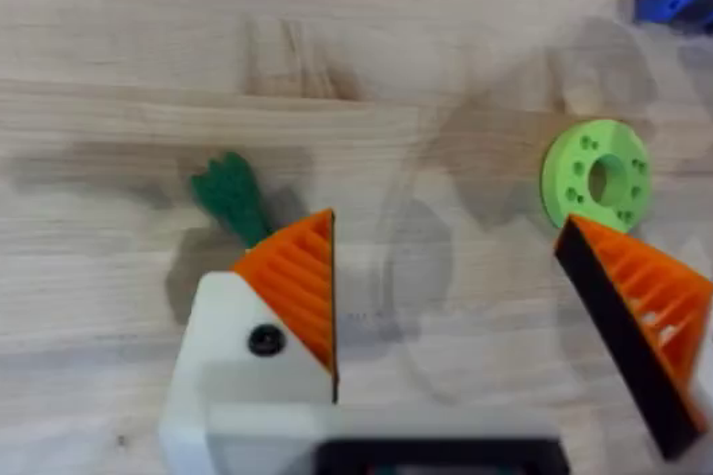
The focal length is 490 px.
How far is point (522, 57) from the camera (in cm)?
37.4
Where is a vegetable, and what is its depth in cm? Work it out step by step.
Position in the image: (232, 199)
Edges: (215, 218), (258, 181)
Size in pixels = sqrt((258 - 215)^2 + (218 - 181)^2) = 57 px
Physical size: about 3.5 cm
Depth = focal length * physical size / size in pixels = 490 * 3.5 / 57 = 30.1 cm
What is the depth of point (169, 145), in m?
0.293
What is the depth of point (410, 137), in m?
0.342
